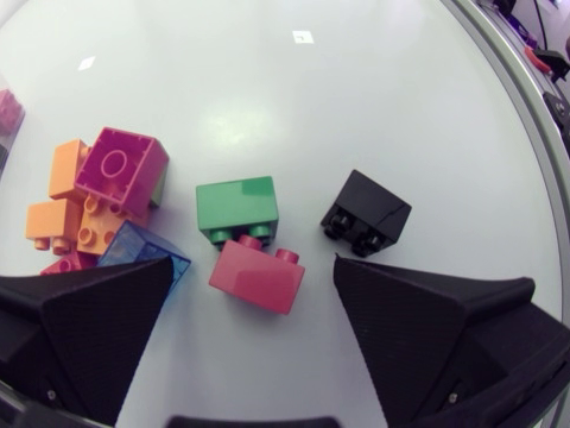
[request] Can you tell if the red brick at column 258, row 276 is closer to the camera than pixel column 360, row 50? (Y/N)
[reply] Y.
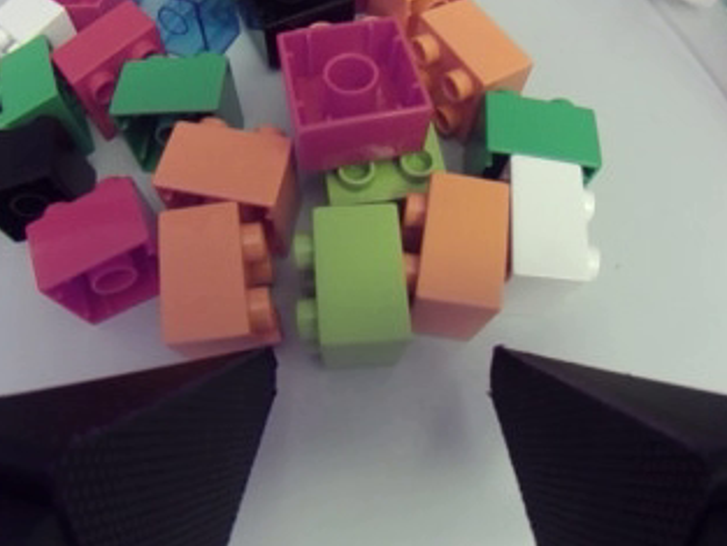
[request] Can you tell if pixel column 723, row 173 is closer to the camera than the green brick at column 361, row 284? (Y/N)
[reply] N.
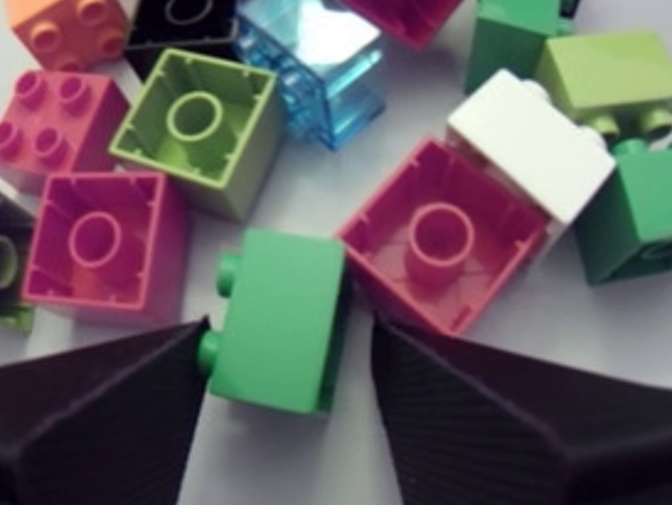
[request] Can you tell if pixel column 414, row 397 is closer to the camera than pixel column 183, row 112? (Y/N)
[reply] Y.
